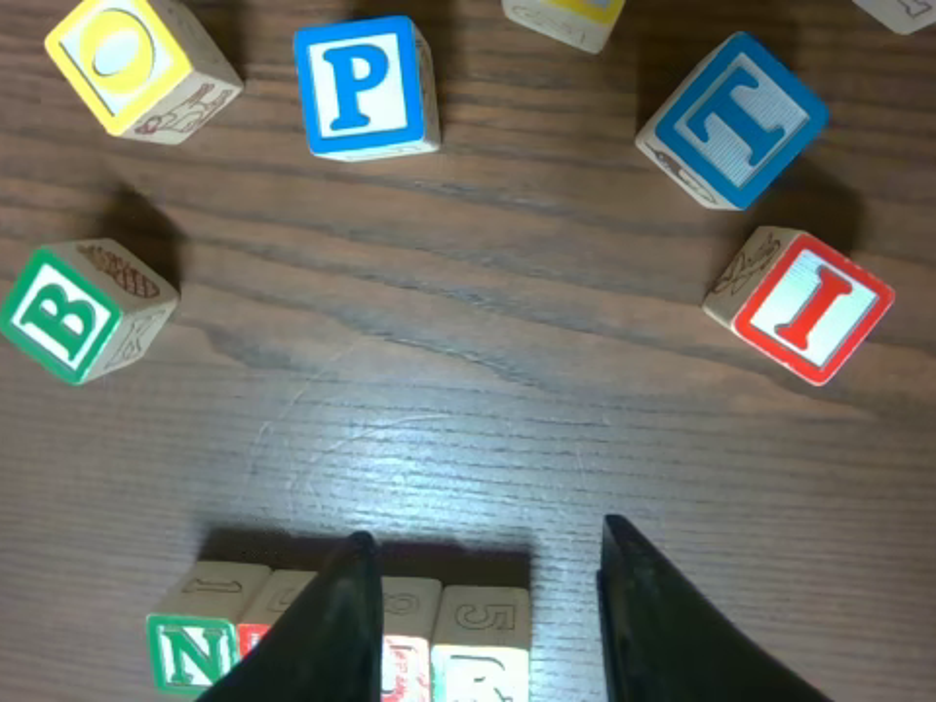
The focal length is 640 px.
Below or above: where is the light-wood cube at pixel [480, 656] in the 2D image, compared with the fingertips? Below
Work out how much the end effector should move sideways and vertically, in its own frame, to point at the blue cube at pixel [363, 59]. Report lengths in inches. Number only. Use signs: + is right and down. (-1.1, -2.8)
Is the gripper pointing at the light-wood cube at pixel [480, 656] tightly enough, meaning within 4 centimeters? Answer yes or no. No
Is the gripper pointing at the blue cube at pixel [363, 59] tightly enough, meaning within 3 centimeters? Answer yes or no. No
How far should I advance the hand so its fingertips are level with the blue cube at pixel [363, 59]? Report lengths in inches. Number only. 3.8
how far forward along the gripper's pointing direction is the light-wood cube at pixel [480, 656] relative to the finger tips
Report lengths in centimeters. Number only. 6.1
